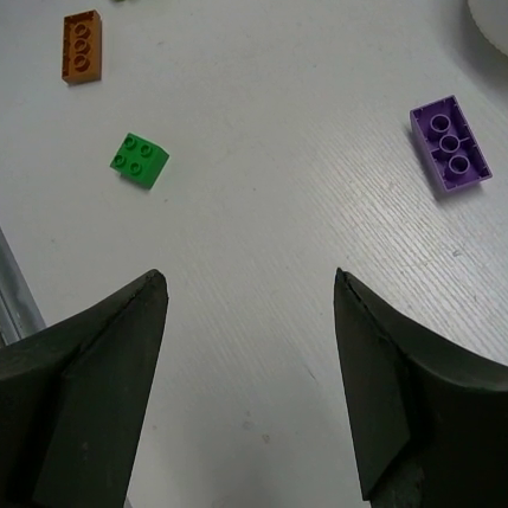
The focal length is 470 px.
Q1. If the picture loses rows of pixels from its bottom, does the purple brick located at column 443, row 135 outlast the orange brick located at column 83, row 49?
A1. No.

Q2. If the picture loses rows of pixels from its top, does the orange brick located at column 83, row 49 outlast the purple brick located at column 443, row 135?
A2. No.

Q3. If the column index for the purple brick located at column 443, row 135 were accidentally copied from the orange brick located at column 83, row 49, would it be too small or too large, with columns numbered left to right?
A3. Too small.

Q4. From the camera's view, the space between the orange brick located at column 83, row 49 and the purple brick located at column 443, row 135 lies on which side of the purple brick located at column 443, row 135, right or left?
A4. Left.

